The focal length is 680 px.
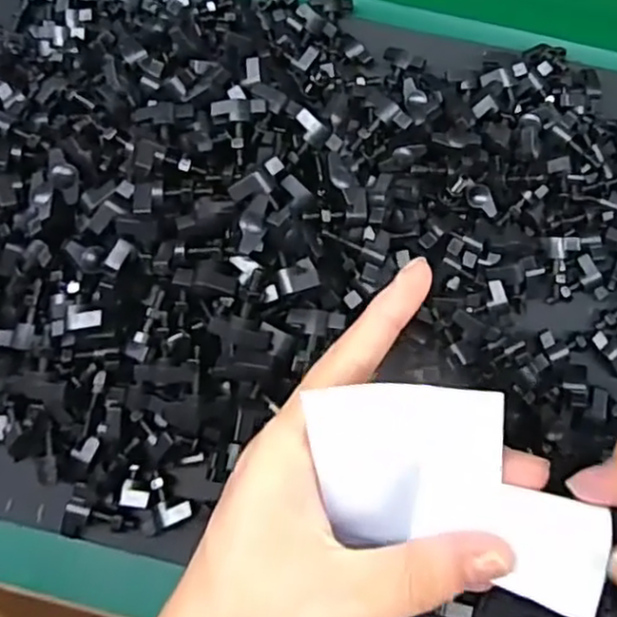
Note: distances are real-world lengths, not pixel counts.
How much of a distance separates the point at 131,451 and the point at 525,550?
19.9 centimetres

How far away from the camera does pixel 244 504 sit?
0.231 metres

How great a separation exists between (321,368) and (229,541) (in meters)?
0.056

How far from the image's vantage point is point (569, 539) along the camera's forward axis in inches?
8.74

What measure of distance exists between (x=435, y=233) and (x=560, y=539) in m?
0.157

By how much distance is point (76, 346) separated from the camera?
338mm

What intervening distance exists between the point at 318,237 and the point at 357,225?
20 millimetres

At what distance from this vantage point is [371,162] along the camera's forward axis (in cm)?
32.7

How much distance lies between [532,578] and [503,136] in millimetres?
200

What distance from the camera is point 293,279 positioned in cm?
29.7

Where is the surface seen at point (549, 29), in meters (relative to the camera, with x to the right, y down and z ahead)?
(0.189, -0.216, 0.476)

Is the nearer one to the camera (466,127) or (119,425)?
(466,127)

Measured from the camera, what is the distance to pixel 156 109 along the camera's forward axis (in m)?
0.315

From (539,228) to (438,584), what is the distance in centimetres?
19.4

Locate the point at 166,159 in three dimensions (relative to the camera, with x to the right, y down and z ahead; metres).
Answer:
(-0.060, -0.067, 0.299)

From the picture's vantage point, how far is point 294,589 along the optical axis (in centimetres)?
22.6

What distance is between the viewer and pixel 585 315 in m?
0.353

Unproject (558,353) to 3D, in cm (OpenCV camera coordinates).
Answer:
(12.7, 2.1, 34.1)

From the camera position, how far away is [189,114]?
316 millimetres
